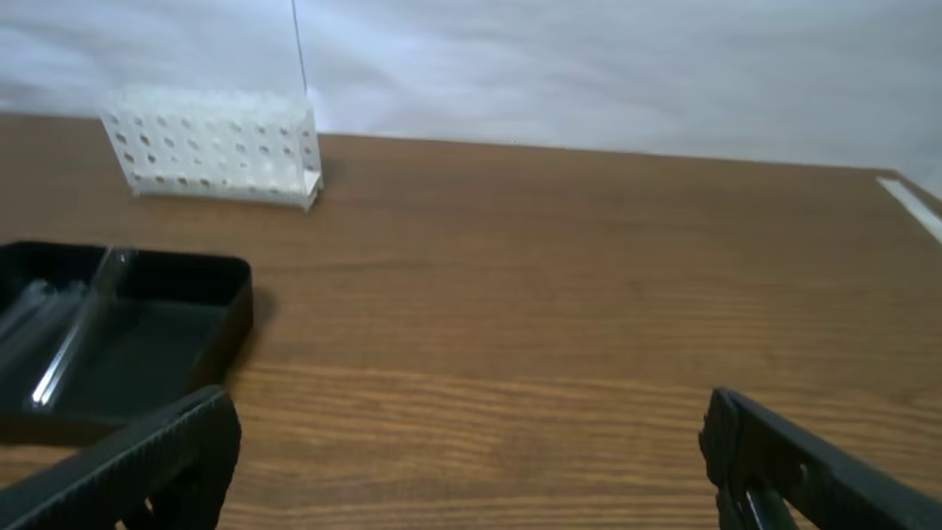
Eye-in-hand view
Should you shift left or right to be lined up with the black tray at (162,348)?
left
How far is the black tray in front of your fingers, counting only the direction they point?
18.2 centimetres
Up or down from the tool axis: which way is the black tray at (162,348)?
down
